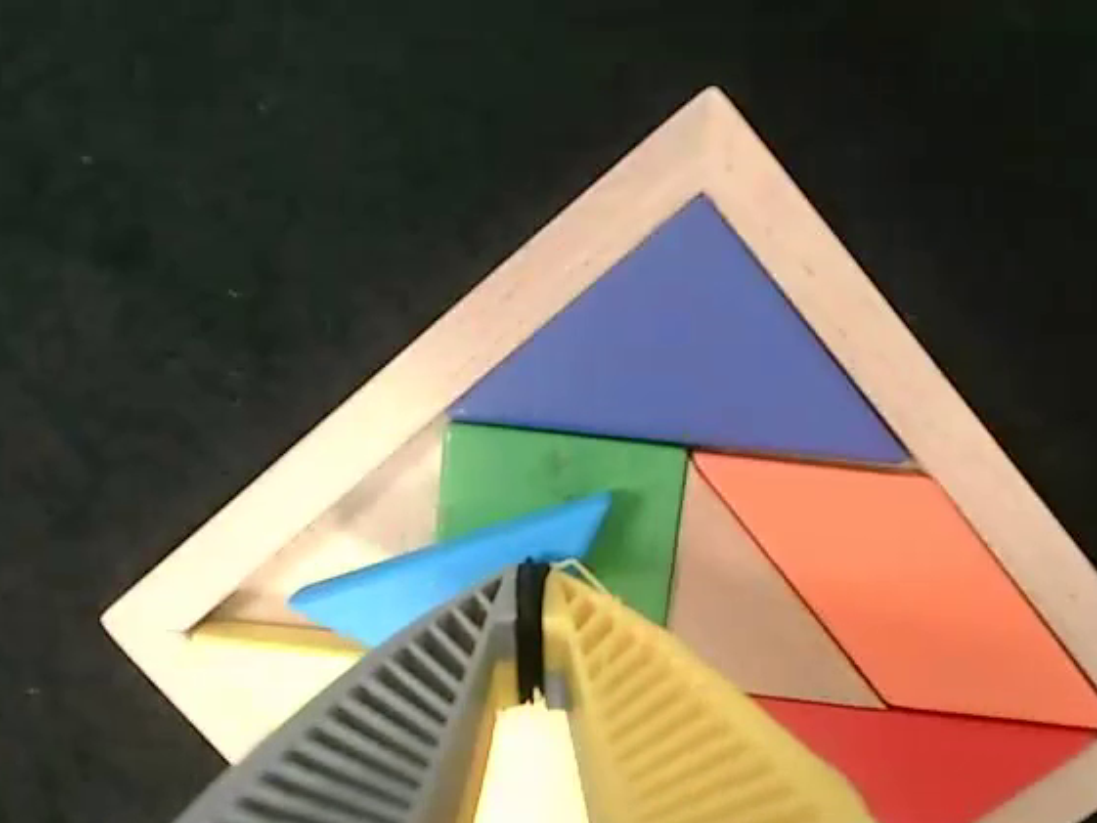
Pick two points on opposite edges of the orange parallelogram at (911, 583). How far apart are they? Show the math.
True size ≈ 2.4 cm
Opposite edges: (838, 643), (973, 533)
Size in the image = √((973 − 838)² + (643 − 533)²) = 174 px
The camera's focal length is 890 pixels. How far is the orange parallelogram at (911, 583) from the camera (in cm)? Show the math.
Distance = focal length × true size / size in the image = 890 × 2.4 / 174 = 12.3 cm
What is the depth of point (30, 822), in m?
0.141
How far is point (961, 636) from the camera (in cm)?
12.7
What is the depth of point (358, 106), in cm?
11.4
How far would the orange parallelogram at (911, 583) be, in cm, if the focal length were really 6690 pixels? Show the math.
Distance = focal length × true size / size in the image = 6690 × 2.4 / 174 = 92.3 cm
